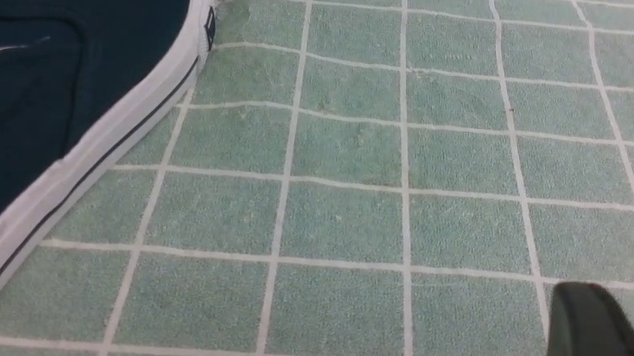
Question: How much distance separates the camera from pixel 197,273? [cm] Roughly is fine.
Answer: approx. 26 cm

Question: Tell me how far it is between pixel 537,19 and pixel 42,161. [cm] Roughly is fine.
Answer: approx. 26 cm

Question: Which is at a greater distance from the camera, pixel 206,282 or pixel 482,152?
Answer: pixel 482,152

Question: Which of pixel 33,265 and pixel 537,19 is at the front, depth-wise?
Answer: pixel 33,265

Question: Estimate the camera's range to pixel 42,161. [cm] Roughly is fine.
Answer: approx. 25 cm

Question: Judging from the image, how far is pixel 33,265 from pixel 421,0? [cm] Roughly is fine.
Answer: approx. 24 cm

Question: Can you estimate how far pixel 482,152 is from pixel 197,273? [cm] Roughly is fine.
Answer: approx. 13 cm

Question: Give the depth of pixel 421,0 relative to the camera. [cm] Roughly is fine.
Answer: approx. 39 cm

